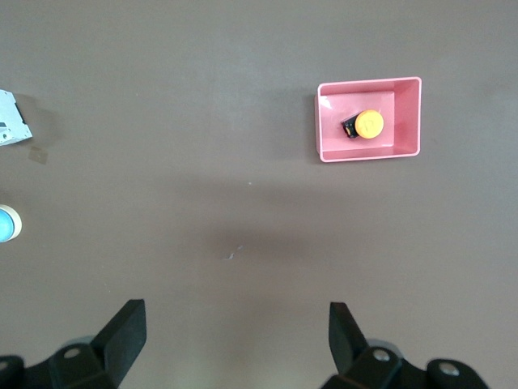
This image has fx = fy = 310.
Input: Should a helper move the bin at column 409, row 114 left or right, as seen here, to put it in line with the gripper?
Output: Left
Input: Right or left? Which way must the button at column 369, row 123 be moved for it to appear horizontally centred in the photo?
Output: Left
